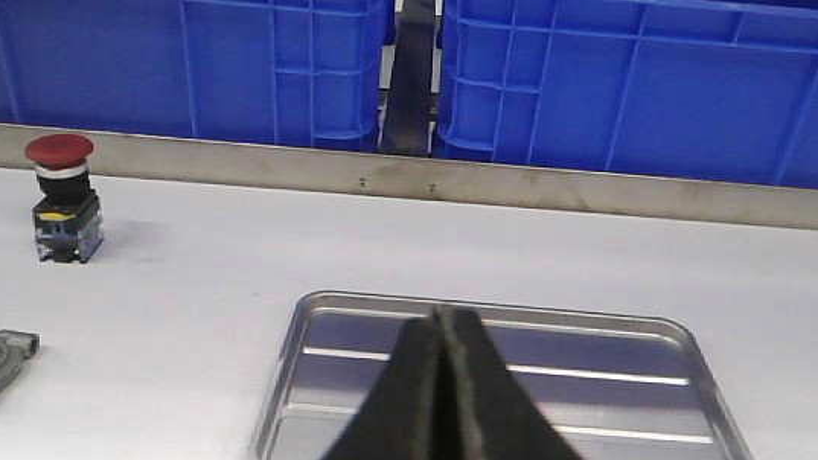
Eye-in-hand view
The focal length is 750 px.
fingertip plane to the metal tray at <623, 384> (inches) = 10
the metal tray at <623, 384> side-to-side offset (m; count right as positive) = +0.10
